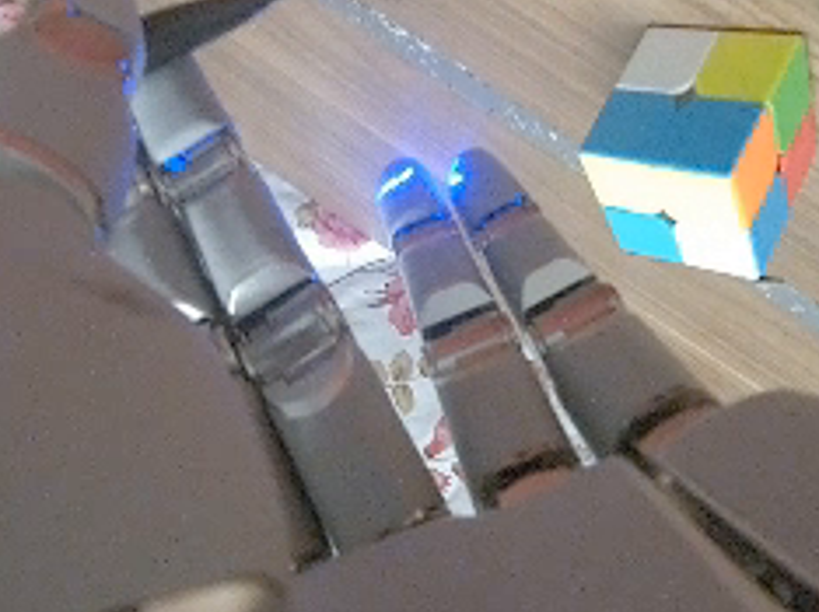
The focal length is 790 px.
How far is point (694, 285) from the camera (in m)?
0.377
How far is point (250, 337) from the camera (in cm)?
13.0
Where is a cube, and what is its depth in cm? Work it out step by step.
Location: (701, 138)
Edge pixels: (599, 118), (807, 164)
Apparent span = √((807 − 599)² + (164 − 118)²) = 213 px
Real span ≈ 6.5 cm
Distance = focal length × real span / apparent span = 790 × 6.5 / 213 = 24.1 cm
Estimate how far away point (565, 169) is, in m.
0.358
